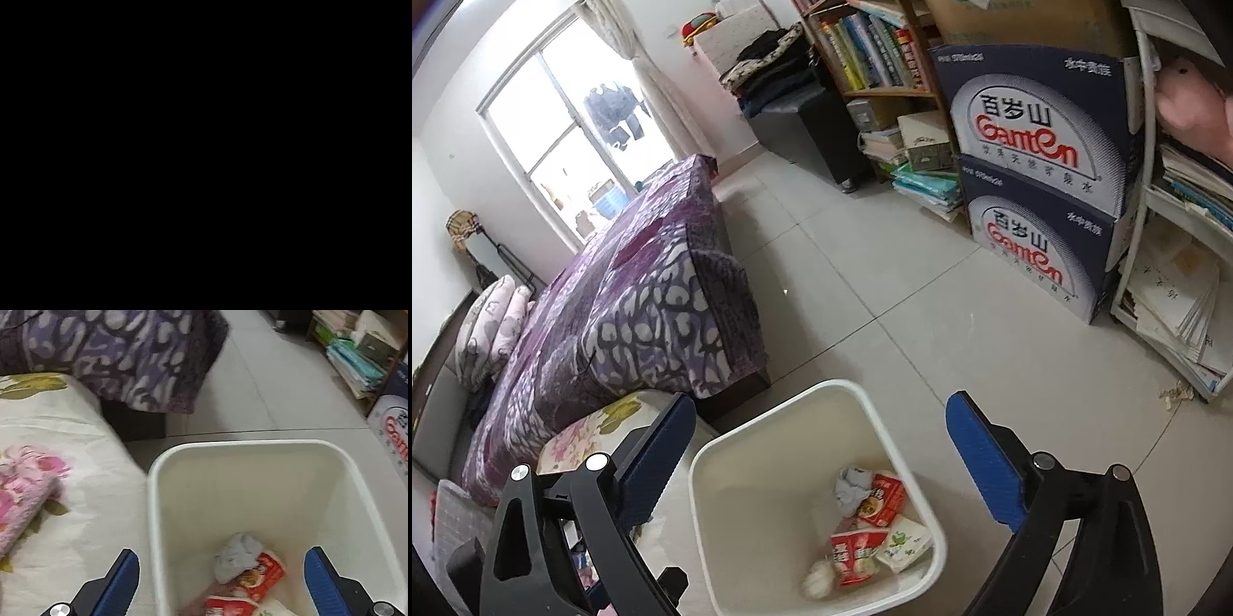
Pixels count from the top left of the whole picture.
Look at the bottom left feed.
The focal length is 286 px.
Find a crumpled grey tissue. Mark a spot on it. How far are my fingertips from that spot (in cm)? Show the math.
Where the fingertips would meet: pixel (222, 556), depth: about 13.1 cm
Crumpled grey tissue: pixel (239, 558), depth: about 42.6 cm
Ahead = object depth - fingertip depth = 42.6 - 13.1 = 29.5 cm
Right of the fingertips: about 2.5 cm
Down from the fingertips: about 8.3 cm
Straight-line distance = sqrt(ahead^2 + right^2 + down^2) = sqrt(29.5^2 + 2.5^2 + 8.3^2) = 30.7 cm
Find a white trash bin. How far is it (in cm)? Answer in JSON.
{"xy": [367, 500], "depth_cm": 27.5}
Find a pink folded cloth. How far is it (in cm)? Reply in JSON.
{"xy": [21, 515], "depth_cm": 20.1}
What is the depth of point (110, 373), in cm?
40.2
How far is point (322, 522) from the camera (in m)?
0.357
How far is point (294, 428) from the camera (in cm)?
71.9
